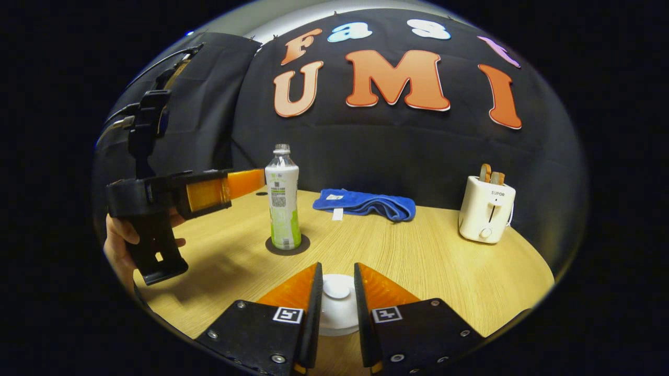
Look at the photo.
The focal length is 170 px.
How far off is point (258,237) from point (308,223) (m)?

It's about 0.144 m.

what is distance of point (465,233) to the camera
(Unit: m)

About 0.303 m.

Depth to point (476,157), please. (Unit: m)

I'd estimate 0.390 m.

